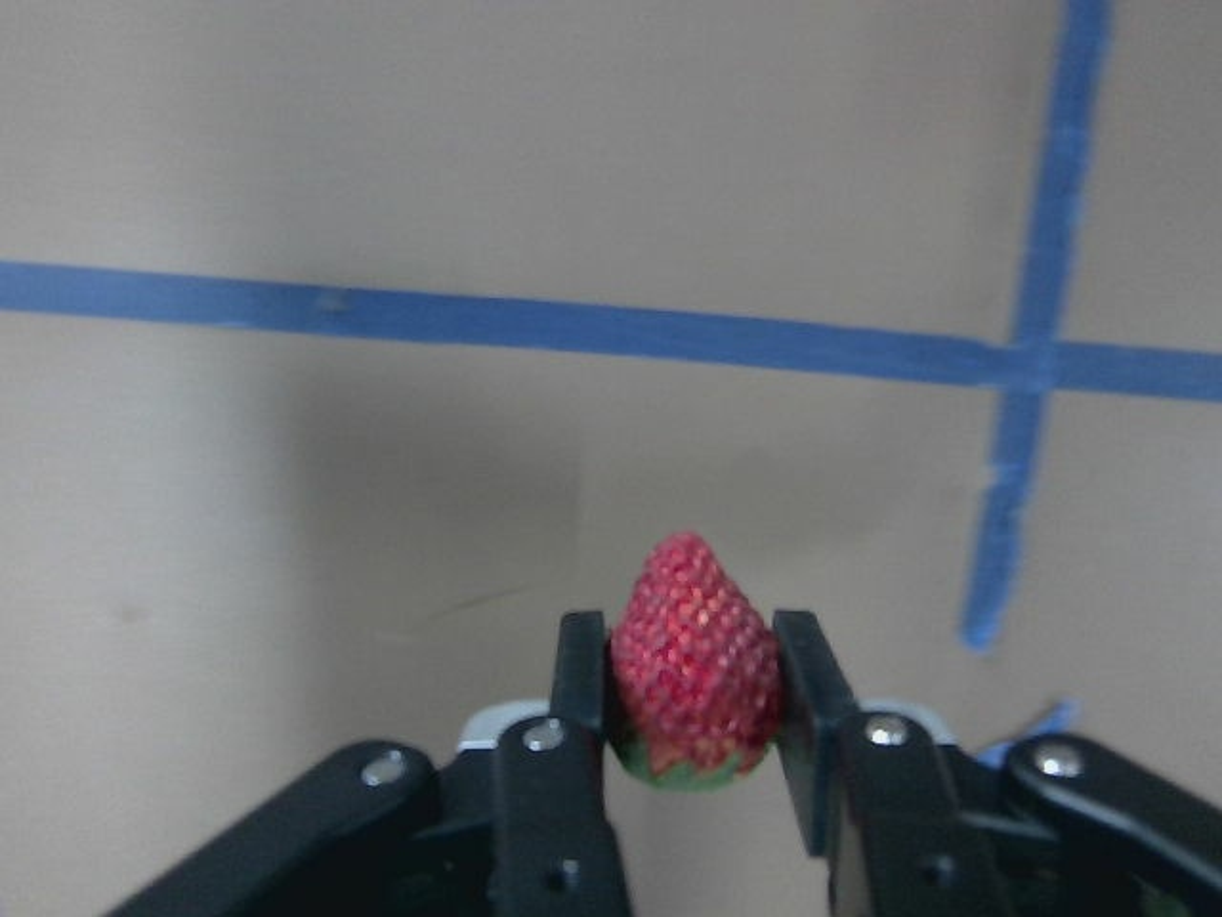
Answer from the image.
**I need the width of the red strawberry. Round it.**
3 centimetres

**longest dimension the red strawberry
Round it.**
4 centimetres

